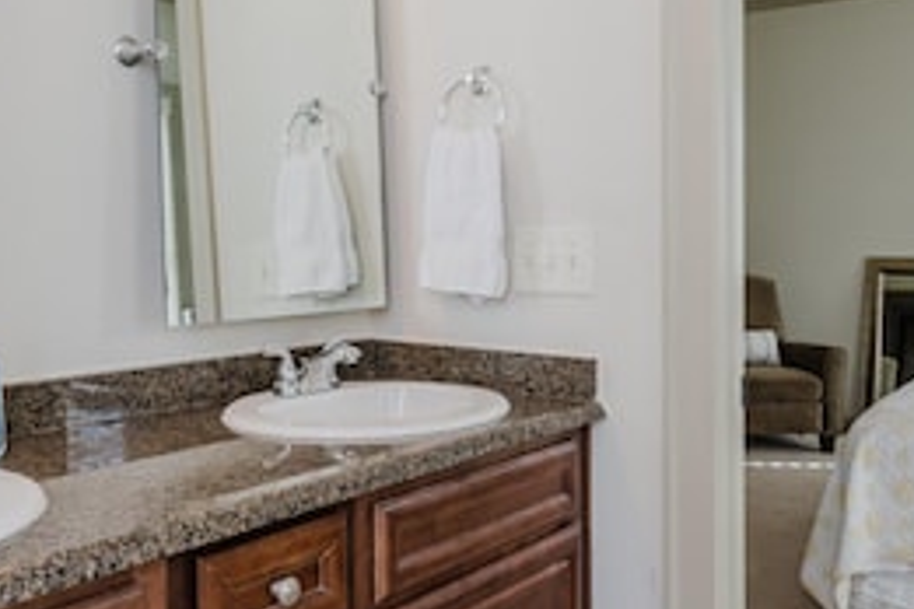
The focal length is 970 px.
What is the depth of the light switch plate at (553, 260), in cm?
186.5
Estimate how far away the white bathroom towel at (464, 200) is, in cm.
192.5
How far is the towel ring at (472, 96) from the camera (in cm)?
196.7
